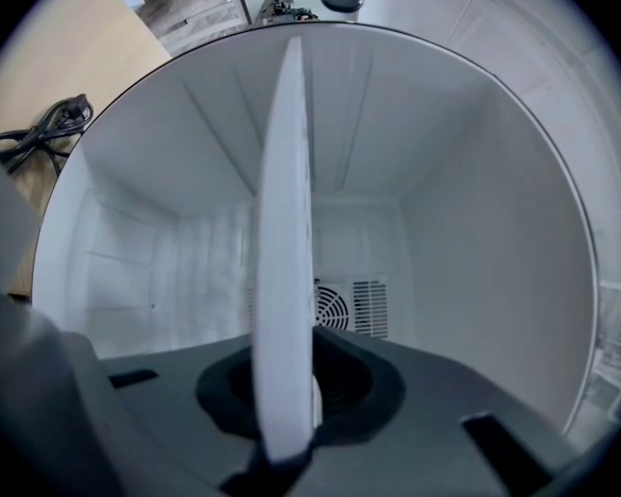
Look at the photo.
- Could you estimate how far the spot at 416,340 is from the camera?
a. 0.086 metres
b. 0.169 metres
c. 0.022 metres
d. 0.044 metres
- b
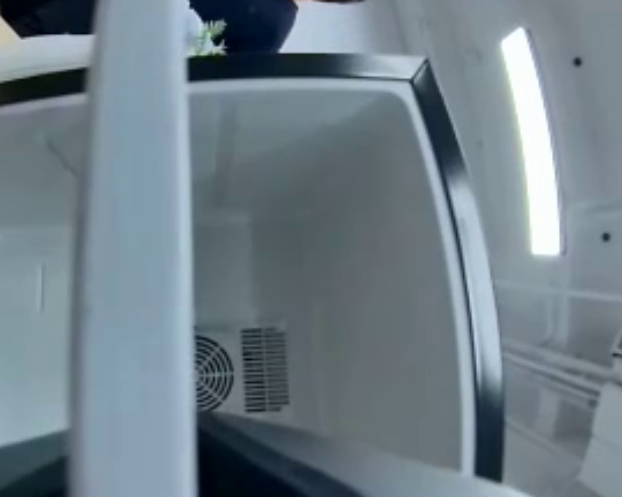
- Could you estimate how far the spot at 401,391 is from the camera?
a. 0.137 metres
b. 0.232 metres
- b
